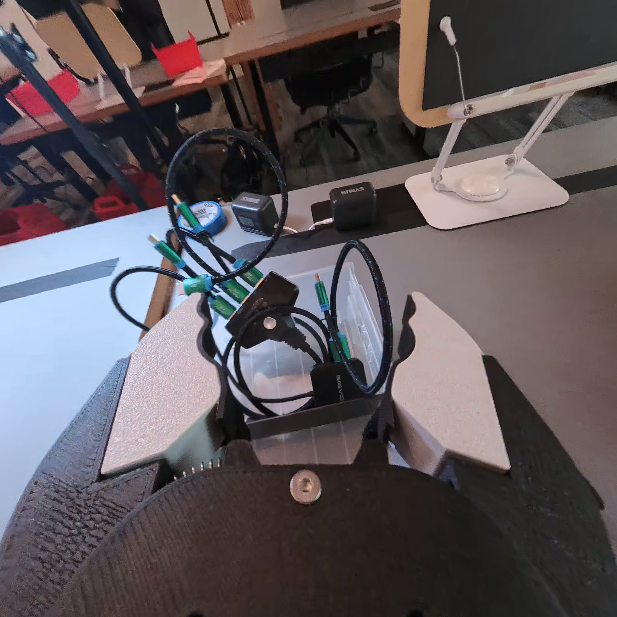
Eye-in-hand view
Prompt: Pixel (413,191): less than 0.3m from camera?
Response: nope

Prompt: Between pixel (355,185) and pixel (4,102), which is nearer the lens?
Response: pixel (355,185)

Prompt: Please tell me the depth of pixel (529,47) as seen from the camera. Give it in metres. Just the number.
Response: 0.296

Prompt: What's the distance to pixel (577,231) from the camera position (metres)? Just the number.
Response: 0.385

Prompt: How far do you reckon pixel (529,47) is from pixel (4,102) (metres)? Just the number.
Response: 2.385

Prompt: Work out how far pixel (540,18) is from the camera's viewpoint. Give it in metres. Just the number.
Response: 0.282

